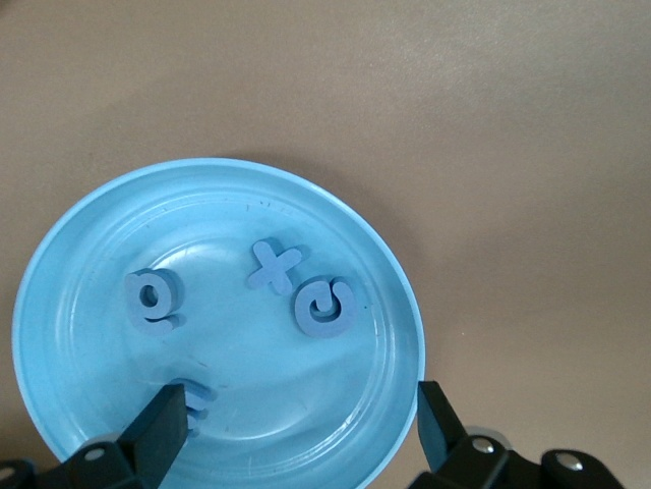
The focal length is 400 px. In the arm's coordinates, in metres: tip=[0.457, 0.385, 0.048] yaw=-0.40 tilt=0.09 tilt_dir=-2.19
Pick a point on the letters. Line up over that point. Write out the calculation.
Letters: at (326, 308)
Going straight down, the gripper lands at: (308, 340)
Gap right in the image ≈ 0.009 m
Gap up in the image ≈ 0.019 m
Image right, in the arm's axes = (cos(yaw), sin(yaw)) = (cos(-0.40), sin(-0.40)) = (0.921, -0.389)
Image up, in the arm's axes = (-sin(yaw), cos(yaw)) = (0.389, 0.921)
Move = gap right * image right + gap up * image up = 0.009 * (0.921, -0.389) + 0.019 * (0.389, 0.921) = (0.016, 0.014) m
New position = tip + move = (0.457, 0.385) + (0.016, 0.014) = (0.473, 0.399) m
Length of the move = sqrt(0.016^2 + 0.014^2) = 0.021 m
Already lined up (within 0.02 m)? 0.021 >= 0.02, so no
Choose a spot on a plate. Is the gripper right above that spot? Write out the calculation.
Plate: at (82, 255)
Going straight down, the gripper lands at: (308, 340)
Gap right in the image ≈ -0.109 m
Gap up in the image ≈ 0.050 m
Image right, in the arm's axes = (cos(yaw), sin(yaw)) = (cos(-0.40), sin(-0.40)) = (0.921, -0.389)
Image up, in the arm's axes = (-sin(yaw), cos(yaw)) = (0.389, 0.921)
Move = gap right * image right + gap up * image up = -0.109 * (0.921, -0.389) + 0.050 * (0.389, 0.921) = (-0.081, 0.088) m
New position = tip + move = (0.457, 0.385) + (-0.081, 0.088) = (0.376, 0.473) m
Length of the move = sqrt((-0.081)^2 + 0.088^2) = 0.120 m
Lined up (within 0.02 m)? 0.120 >= 0.02, so no
